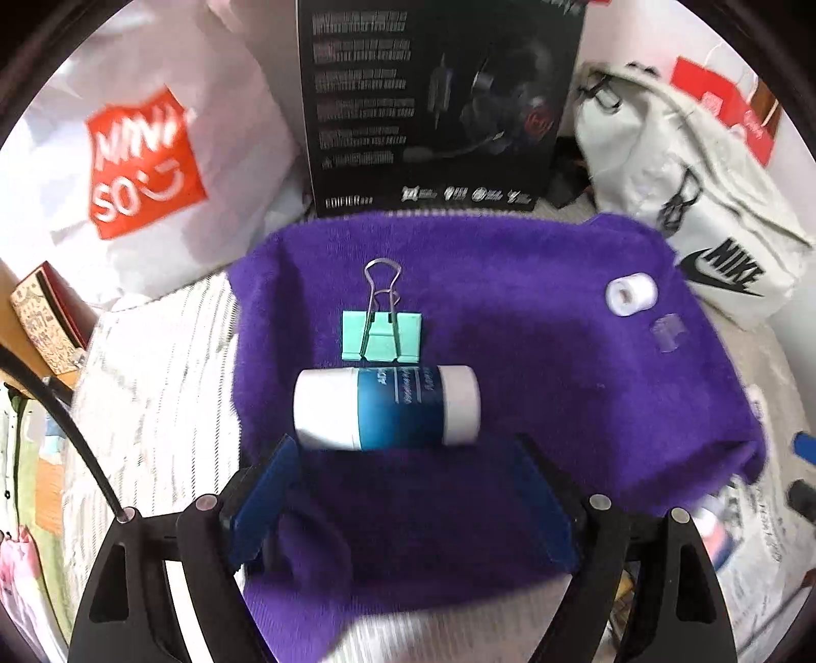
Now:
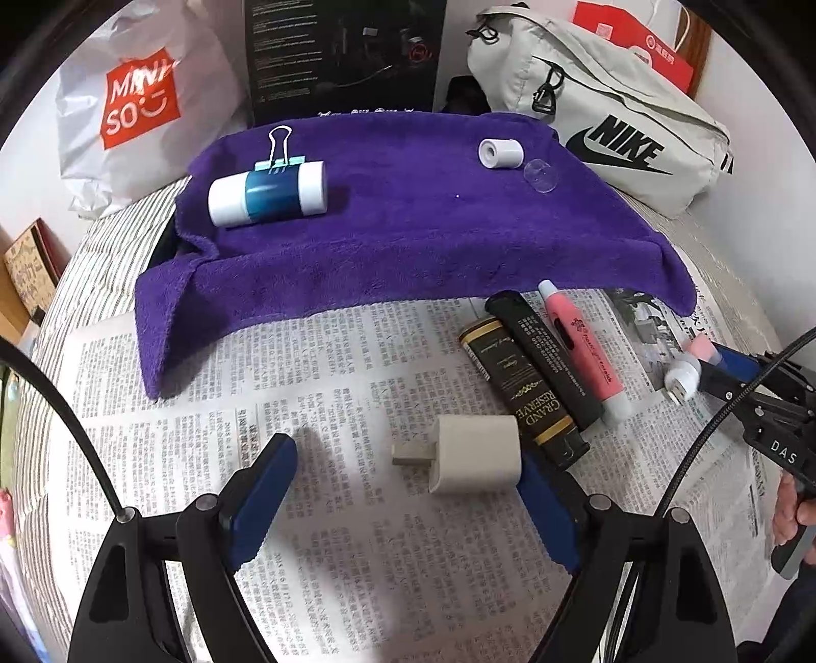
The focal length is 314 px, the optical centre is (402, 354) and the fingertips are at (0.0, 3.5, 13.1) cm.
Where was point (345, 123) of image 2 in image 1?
[460, 238]
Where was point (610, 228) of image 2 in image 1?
[718, 404]
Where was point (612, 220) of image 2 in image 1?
[720, 389]
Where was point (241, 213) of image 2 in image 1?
[350, 443]
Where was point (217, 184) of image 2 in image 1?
[307, 385]
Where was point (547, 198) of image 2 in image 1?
[671, 364]
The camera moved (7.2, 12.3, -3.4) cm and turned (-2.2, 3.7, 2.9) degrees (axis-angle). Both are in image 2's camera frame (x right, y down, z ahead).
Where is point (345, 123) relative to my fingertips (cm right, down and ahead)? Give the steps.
Match in image 1: (460, 238)
Lens distortion: too large to triangulate
Depth by eye ≈ 22.7 cm
Right of the camera ≈ -5.2 cm
Down from the camera ≈ -21.2 cm
From the fingertips = (right, down, depth) - fingertips = (-5.2, -21.2, 22.7) - (0.0, 3.5, 13.1) = (-5.2, -24.7, 9.6) cm
Between the fingers? no
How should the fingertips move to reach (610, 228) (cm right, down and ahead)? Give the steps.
Match in image 1: (718, 404)
Lens distortion: too large to triangulate
Depth by eye ≈ 19.8 cm
Right of the camera ≈ 16.8 cm
Down from the camera ≈ -10.2 cm
From the fingertips = (right, down, depth) - fingertips = (16.8, -10.2, 19.8) - (0.0, 3.5, 13.1) = (16.8, -13.7, 6.7) cm
Between the fingers? no
